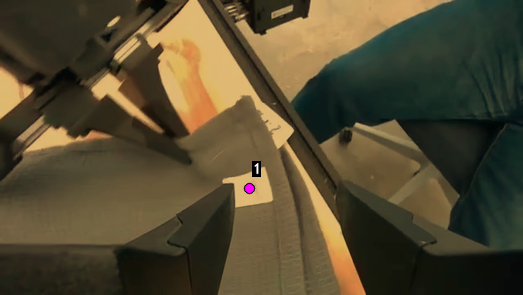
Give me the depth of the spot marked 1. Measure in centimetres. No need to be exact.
Roughly 19 centimetres from the viewpoint.
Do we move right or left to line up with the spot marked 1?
Pretty sure it's left.
